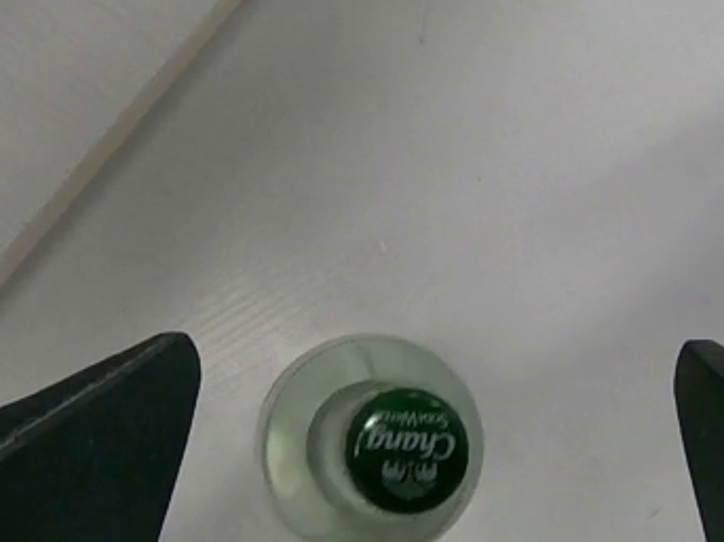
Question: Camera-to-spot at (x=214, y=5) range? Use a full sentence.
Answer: Measured from the camera, the spot at (x=214, y=5) is 29.1 centimeters away.

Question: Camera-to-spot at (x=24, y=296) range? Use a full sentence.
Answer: Measured from the camera, the spot at (x=24, y=296) is 32.8 centimeters away.

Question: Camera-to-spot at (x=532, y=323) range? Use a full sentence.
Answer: Measured from the camera, the spot at (x=532, y=323) is 35.1 centimeters away.

